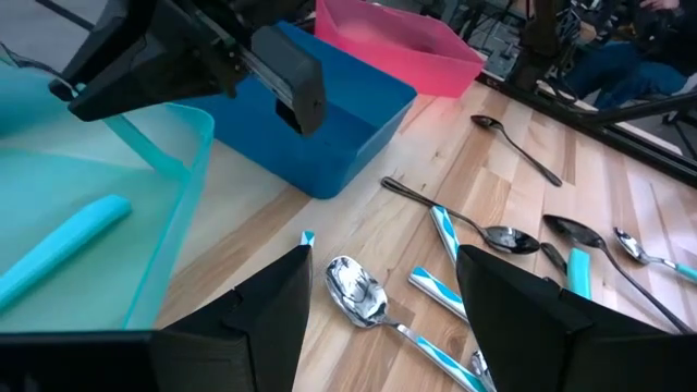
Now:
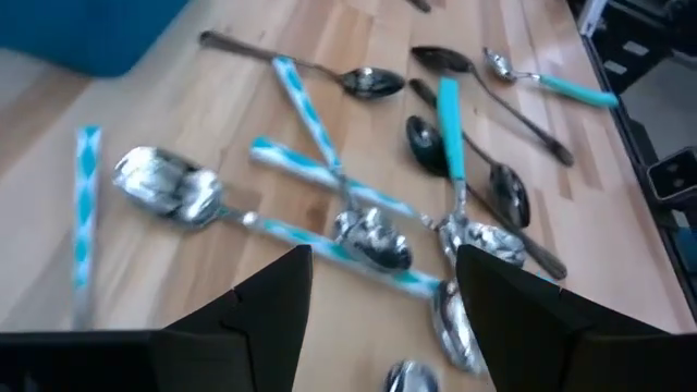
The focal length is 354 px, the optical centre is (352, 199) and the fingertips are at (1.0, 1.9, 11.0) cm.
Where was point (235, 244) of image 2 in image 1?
[390, 350]
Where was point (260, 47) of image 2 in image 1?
[422, 195]
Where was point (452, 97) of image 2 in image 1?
[583, 267]
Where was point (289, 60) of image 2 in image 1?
[444, 209]
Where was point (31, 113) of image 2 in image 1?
[275, 215]
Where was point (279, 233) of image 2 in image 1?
[425, 350]
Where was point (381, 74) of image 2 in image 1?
[519, 235]
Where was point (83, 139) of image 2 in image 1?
[305, 241]
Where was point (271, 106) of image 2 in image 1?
[427, 243]
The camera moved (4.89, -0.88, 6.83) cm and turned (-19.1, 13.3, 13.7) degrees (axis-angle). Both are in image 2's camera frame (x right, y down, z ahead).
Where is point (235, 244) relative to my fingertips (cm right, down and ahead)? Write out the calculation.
Match in image 1: (390, 350)
Lens distortion: small
Without the rotation = (390, 350) rotated by (19.1, -13.3, -13.7) degrees = (326, 221)
Parallax in x = 326 - 235 = 91 px
Pixels from centre = 326 - 352 = -26 px
Depth = (focal length * move right - pixels from centre * move ahead) / parallax = (354 * 4.89 - (-26) * 6.83) / 91 = (1731.06 - (-177.58)) / 91 = 1908.64 / 91 = 21.0 cm
Right of the camera = (x - centre x) * depth / focal length = (235 - 352) * 21.0 / 354 = -6.9 cm
Down from the camera = (y - centre y) * depth / focal length = (244 - 199) * 21.0 / 354 = 2.7 cm
From the fingertips = (right, down, depth) - fingertips = (-6.9, 2.7, 21.0) - (1.0, 1.9, 11.0) = (-7.9, 0.8, 10.0) cm
Between the fingers? no
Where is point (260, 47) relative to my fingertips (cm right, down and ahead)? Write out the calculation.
Match in image 1: (422, 195)
Lens distortion: small
Without the rotation = (422, 195) rotated by (19.1, -13.3, -13.7) degrees = (323, 66)
Parallax in x = 323 - 260 = 63 px
Pixels from centre = 323 - 352 = -29 px
Depth = (focal length * move right - pixels from centre * move ahead) / parallax = (354 * 4.89 - (-29) * 6.83) / 63 = (1731.06 - (-198.07)) / 63 = 1929.13 / 63 = 30.6 cm
Right of the camera ≈ -8.0 cm
Down from the camera ≈ -13.3 cm
From the fingertips = (right, down, depth) - fingertips = (-8.0, -13.3, 30.6) - (1.0, 1.9, 11.0) = (-9.0, -15.2, 19.6) cm
Between the fingers? no
